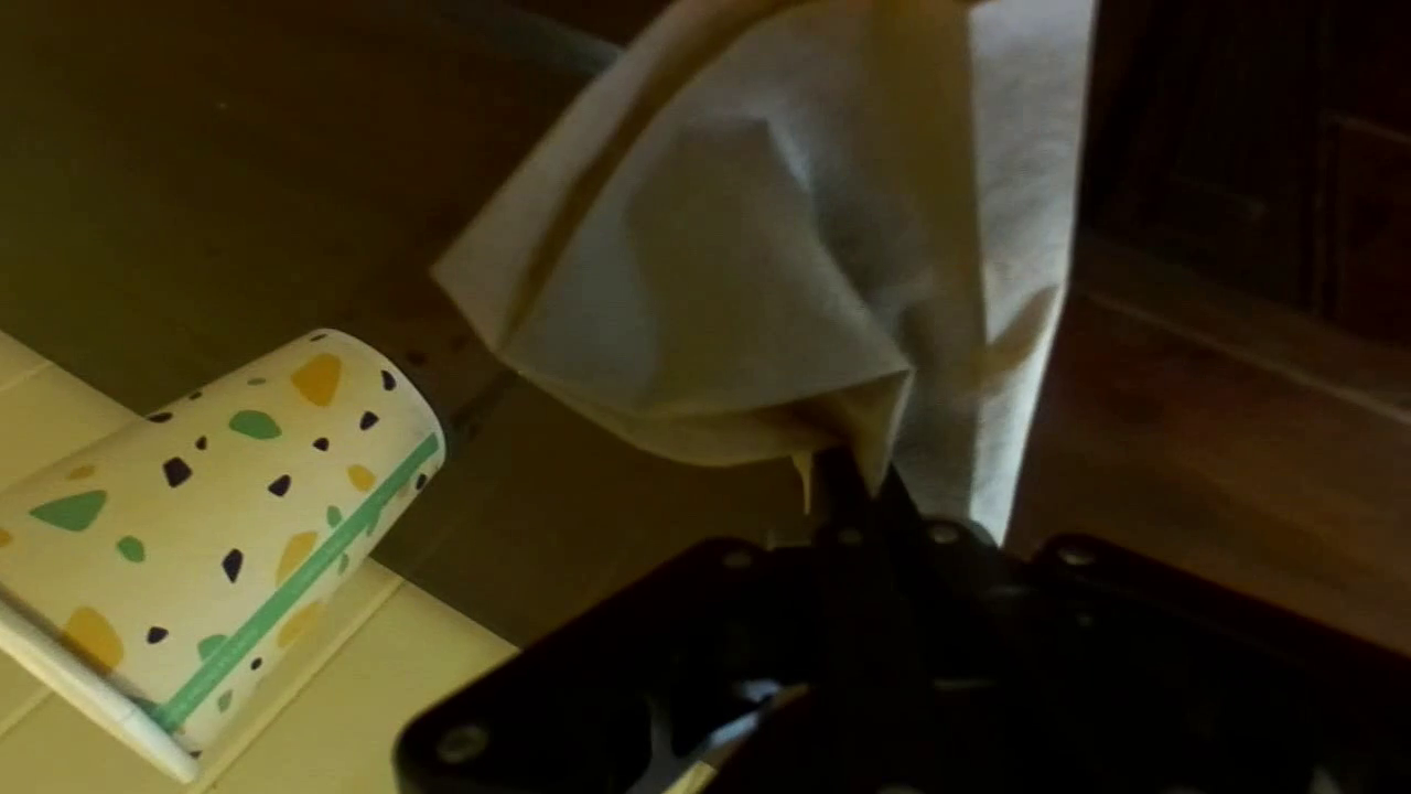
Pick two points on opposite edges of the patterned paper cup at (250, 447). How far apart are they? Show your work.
True span ≈ 10.6 cm
Opposite edges: (81, 651), (345, 334)
Span in the image = √((345 − 81)² + (651 − 334)²) = 413 px
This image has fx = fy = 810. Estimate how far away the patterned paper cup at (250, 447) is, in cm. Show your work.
Depth = focal length × true span / span in the image = 810 × 10.6 / 413 = 20.8 cm
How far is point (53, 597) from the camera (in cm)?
17.3
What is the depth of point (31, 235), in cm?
32.5
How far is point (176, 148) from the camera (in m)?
0.24
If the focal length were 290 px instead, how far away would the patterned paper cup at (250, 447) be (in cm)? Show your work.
Depth = focal length × true span / span in the image = 290 × 10.6 / 413 = 7.4 cm
